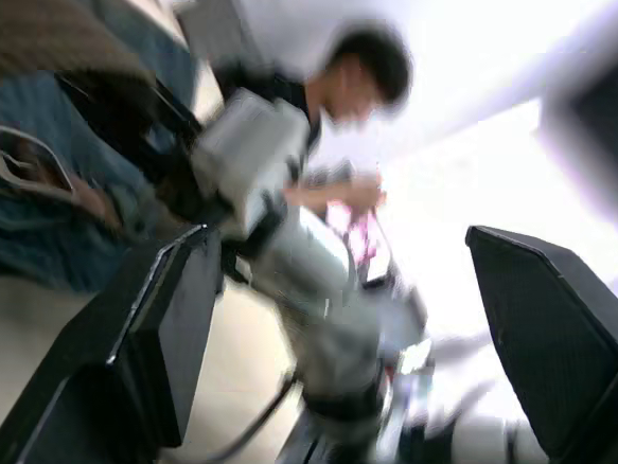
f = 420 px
Where along the depth axis is pixel column 161, row 282, counting from the camera?
6.7 centimeters.
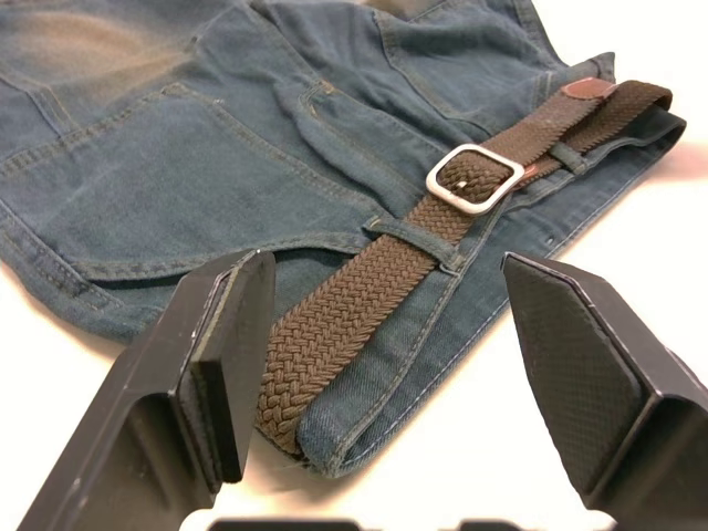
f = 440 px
Where along the depth axis is pixel column 241, row 237, counting from the camera?
22.7 centimeters.
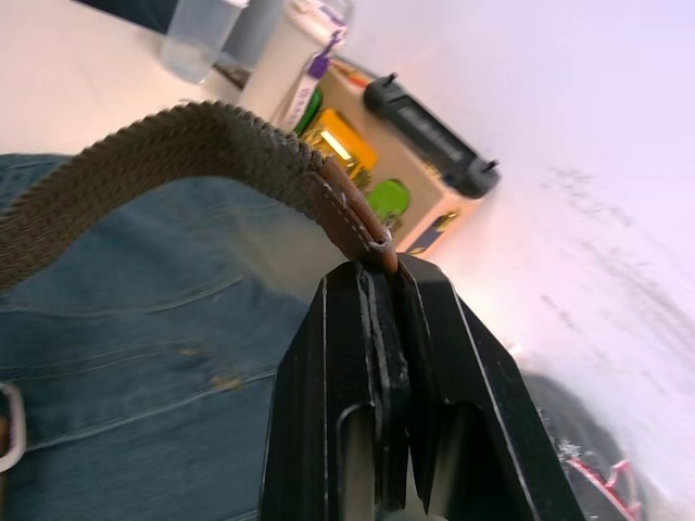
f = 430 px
Where along the depth axis is pixel column 584, row 397, counting from the camera?
53.2 centimeters.
